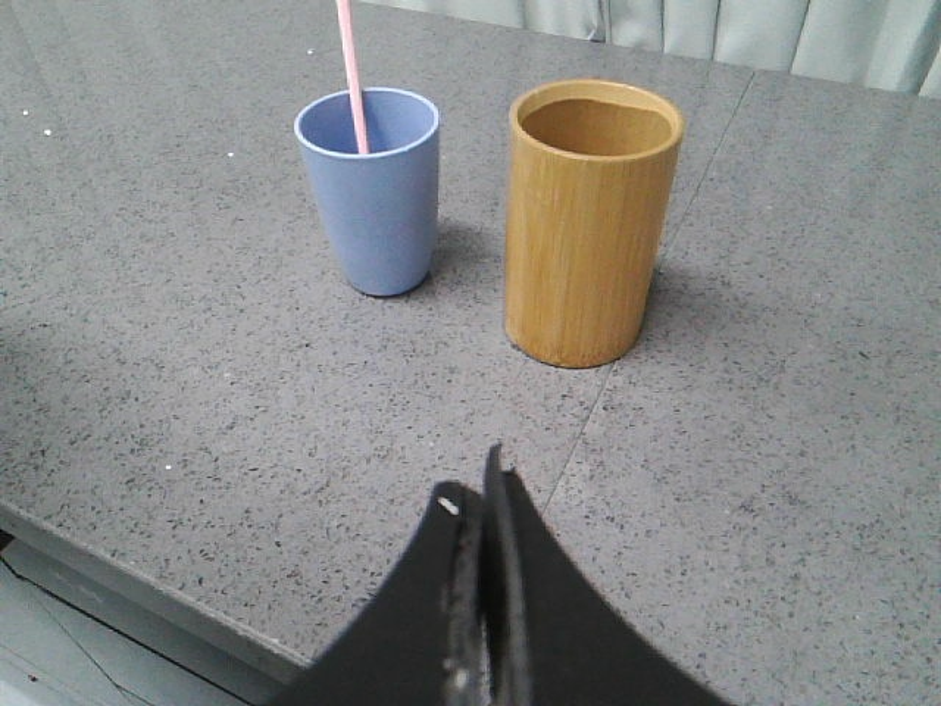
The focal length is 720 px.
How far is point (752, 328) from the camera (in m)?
0.425
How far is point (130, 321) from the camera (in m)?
0.438
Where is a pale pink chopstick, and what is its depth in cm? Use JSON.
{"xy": [360, 121], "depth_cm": 41.7}
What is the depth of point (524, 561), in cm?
8.6
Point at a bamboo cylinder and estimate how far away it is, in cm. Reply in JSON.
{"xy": [593, 143], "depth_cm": 38.5}
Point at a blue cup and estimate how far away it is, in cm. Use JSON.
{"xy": [377, 197], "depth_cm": 38.3}
